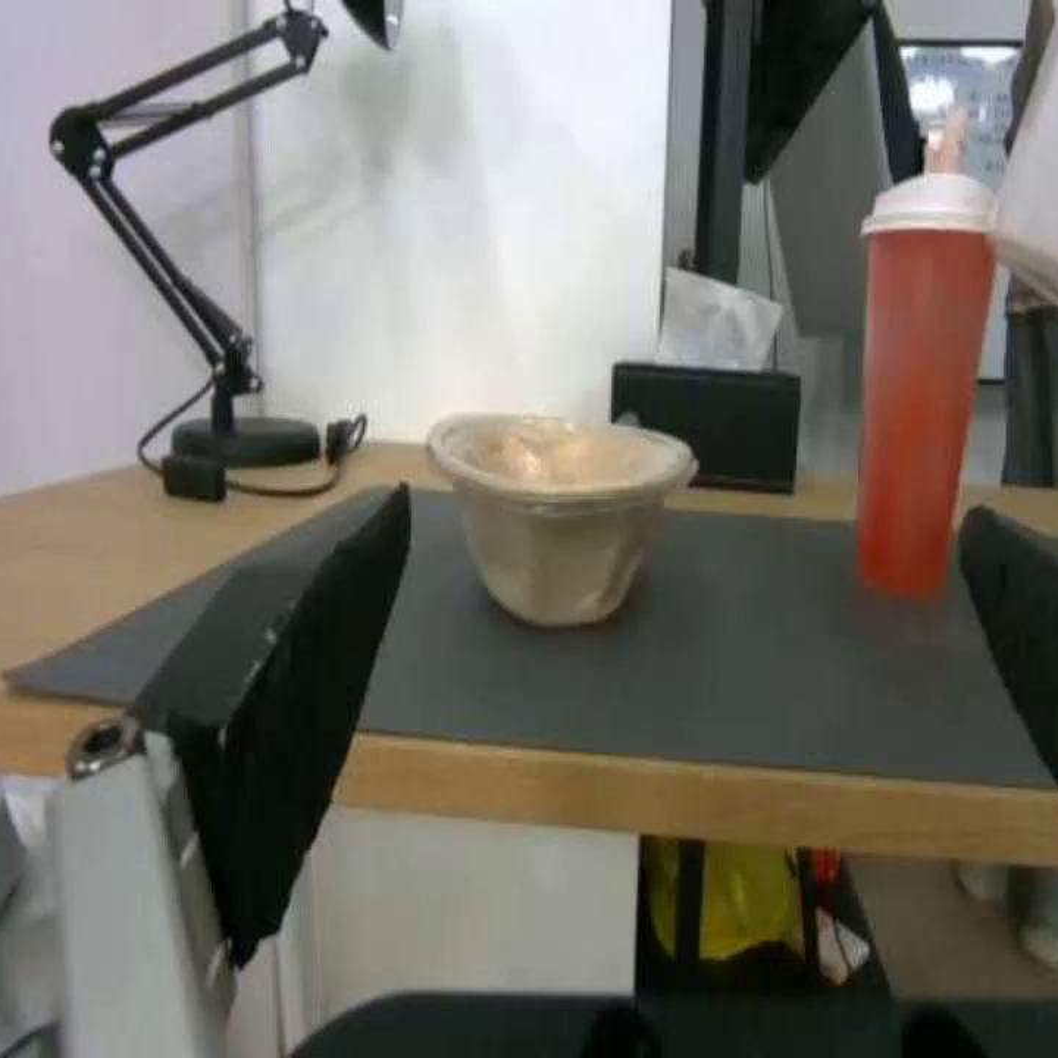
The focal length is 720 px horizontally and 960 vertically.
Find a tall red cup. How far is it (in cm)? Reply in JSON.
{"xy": [923, 397], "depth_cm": 42.9}
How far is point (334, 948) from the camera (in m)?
1.060
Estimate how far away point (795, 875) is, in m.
1.217
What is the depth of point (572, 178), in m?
0.877
